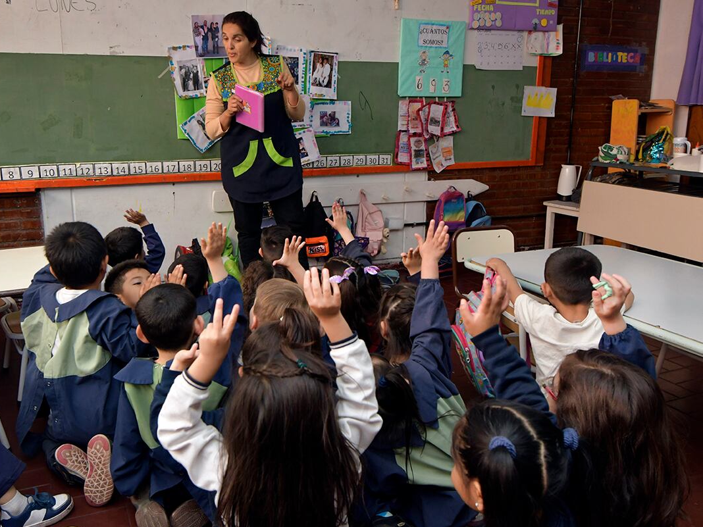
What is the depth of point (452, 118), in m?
5.160
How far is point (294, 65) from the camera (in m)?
4.609
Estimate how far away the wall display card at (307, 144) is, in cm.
479.7
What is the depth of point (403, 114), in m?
5.043
